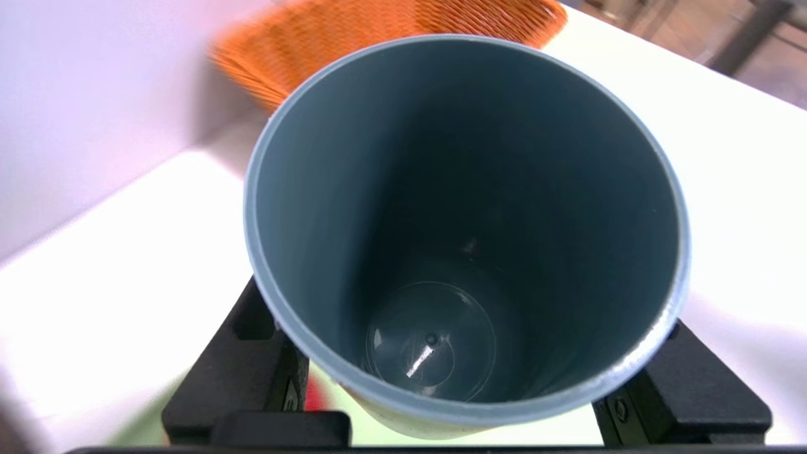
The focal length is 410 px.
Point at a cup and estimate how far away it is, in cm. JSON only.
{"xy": [466, 232], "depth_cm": 15.3}
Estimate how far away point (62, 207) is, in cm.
30.2
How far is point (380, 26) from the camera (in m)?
0.436
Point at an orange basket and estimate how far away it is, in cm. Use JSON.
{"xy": [354, 38], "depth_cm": 41.5}
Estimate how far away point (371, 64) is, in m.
0.097
